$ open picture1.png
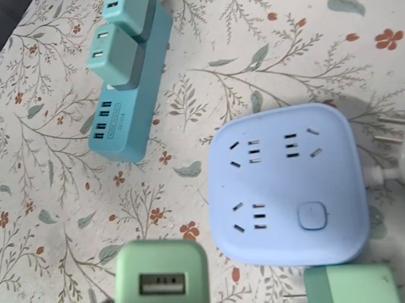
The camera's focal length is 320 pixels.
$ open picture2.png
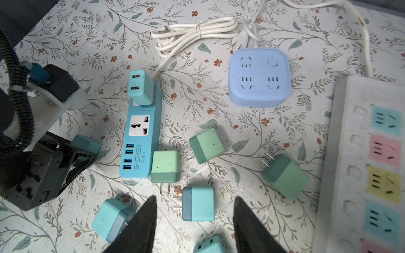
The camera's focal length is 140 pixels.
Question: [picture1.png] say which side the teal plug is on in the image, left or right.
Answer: left

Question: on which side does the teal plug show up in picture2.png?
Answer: right

